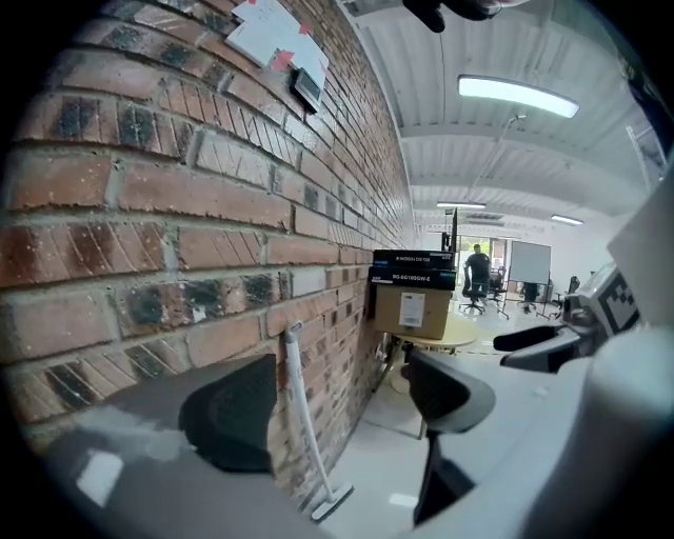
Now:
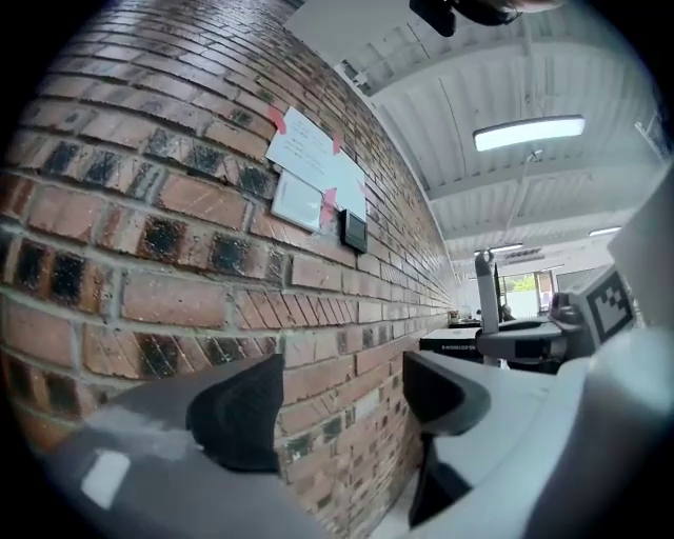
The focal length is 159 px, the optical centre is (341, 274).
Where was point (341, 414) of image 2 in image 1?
[273, 273]
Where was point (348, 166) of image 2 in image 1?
[312, 46]
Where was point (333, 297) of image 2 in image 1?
[271, 127]
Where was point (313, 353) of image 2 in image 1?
[237, 166]
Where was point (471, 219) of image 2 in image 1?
[440, 169]
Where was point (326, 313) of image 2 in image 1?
[261, 136]
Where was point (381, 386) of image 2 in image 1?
[329, 269]
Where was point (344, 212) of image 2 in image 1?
[299, 70]
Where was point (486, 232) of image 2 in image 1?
[452, 185]
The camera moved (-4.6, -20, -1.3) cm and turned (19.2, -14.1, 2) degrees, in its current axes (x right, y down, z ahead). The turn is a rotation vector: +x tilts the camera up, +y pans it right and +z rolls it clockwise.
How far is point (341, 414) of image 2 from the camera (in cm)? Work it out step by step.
Same point in image 1: (273, 273)
Lens distortion: too large to triangulate
Estimated depth ≈ 26.5 cm
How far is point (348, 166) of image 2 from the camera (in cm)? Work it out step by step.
Same point in image 1: (312, 46)
Lens distortion: too large to triangulate
Estimated depth ≈ 40.5 cm
